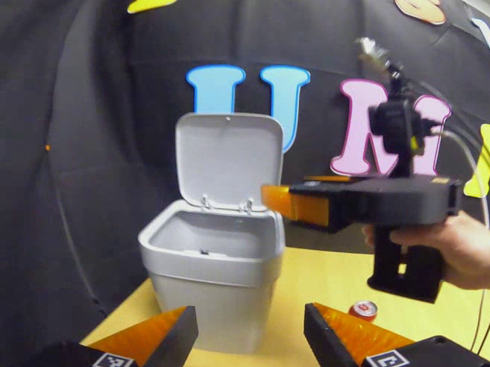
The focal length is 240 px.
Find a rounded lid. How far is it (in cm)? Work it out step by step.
Location: (229, 145)
Edge pixels: (177, 162), (282, 162)
Apparent size = 282 - 177 = 105 px
Real size ~ 19.7 cm
Distance from the camera = focal length * real size / apparent size = 240 * 19.7 / 105 = 45.0 cm
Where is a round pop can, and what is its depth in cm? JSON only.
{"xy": [365, 309], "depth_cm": 40.6}
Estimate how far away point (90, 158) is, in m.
0.631
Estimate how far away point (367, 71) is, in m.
0.500
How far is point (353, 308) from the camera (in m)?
0.414
